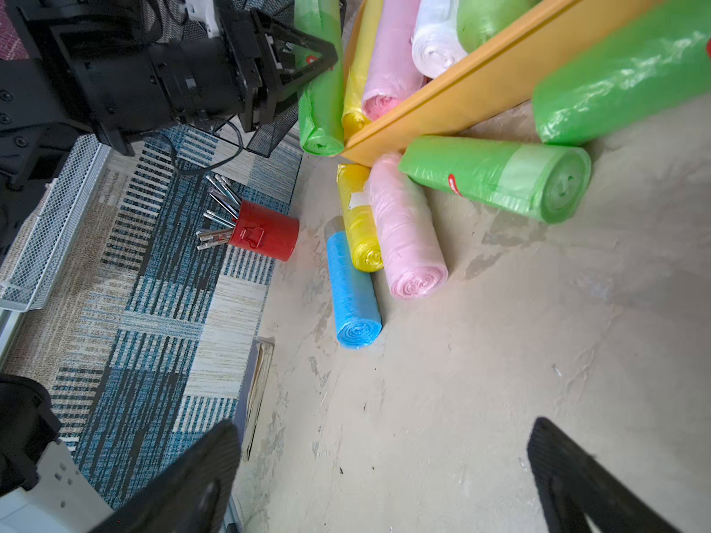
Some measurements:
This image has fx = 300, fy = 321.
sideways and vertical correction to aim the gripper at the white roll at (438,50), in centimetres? right: 4.0 / up: 12.1
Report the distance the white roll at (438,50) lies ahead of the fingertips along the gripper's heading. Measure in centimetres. 20.2
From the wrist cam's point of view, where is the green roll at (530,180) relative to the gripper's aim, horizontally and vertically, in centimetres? right: 8.3 / up: 5.2
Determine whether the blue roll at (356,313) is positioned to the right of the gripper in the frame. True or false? False
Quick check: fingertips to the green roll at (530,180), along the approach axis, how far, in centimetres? 10.9
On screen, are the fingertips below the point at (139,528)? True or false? False
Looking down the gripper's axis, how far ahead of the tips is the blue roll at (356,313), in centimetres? 18.2
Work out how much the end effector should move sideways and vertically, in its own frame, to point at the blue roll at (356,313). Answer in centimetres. left: 2.7 / down: 8.5
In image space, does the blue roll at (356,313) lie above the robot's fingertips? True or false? True
